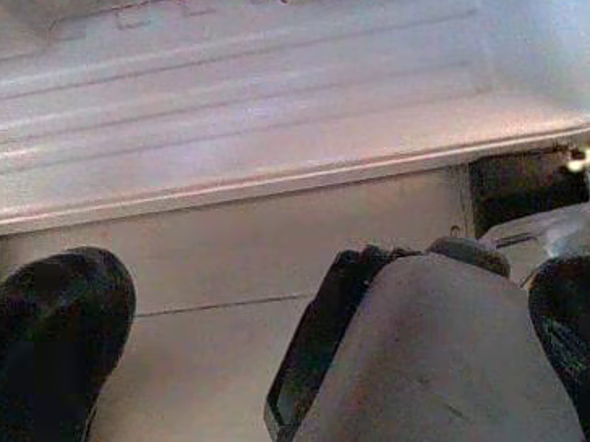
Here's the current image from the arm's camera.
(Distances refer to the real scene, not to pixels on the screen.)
A straight line from the spot at pixel [506, 65] to the spot at pixel [102, 144] would be 27 centimetres long.
From the look of it, the spot at pixel [506, 65] is 41 centimetres from the camera.
The straight-line distance between the spot at pixel [391, 151] and the spot at pixel [15, 222] is 27 centimetres.
The distance separating the spot at pixel [86, 196] and the spot at pixel [104, 127] is roughly 5 centimetres.
Out of the spot at pixel [17, 371] and the spot at pixel [391, 151], closest to the camera is the spot at pixel [17, 371].
Looking through the camera, the spot at pixel [15, 222] is about 47 centimetres away.
From where the picture was taken, the spot at pixel [102, 144] is about 45 centimetres away.
